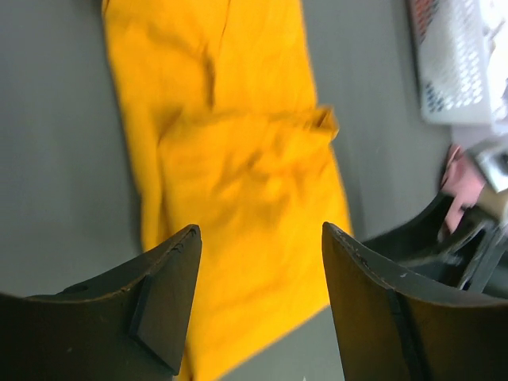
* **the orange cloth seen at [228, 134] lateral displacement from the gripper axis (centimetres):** left: 2.2
